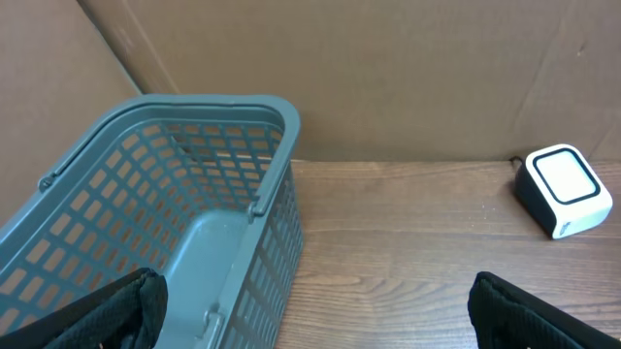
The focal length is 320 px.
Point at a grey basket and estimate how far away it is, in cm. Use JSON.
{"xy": [165, 197], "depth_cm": 54.3}
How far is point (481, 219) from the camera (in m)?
0.542
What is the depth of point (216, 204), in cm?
60.2
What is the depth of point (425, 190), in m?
0.599
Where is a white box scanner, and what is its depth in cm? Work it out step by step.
Pixel: (564, 195)
Edges: (532, 153), (588, 228)
Span in pixels = √((588 − 532)² + (228 − 153)²) = 94 px
Actual span ≈ 14.1 cm
Depth = focal length × actual span / span in pixels = 320 × 14.1 / 94 = 48.0 cm
